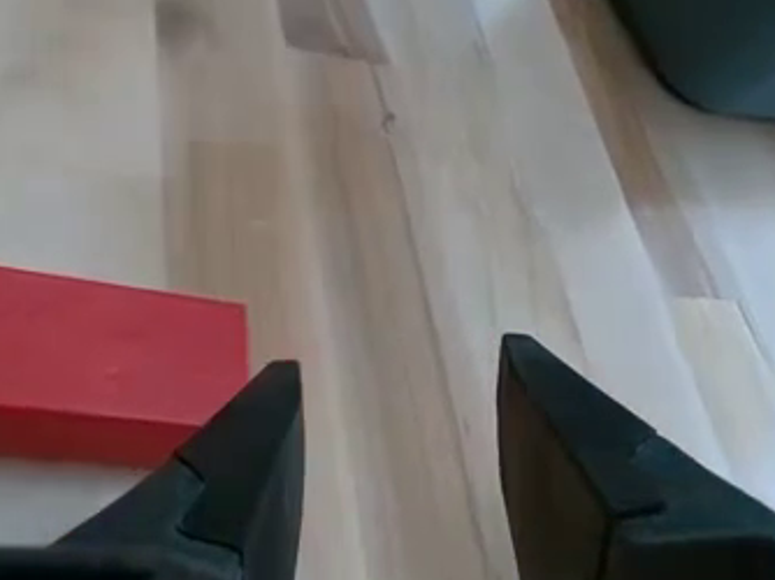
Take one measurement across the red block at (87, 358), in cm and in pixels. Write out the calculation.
Physical size ≈ 3.7 cm
Edges: (72, 460), (99, 283)
Apparent size = sqrt((99 - 72)^2 + (460 - 283)^2) = 179 px
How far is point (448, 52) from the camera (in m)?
0.28
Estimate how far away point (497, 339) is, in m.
0.22
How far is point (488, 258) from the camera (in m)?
0.24
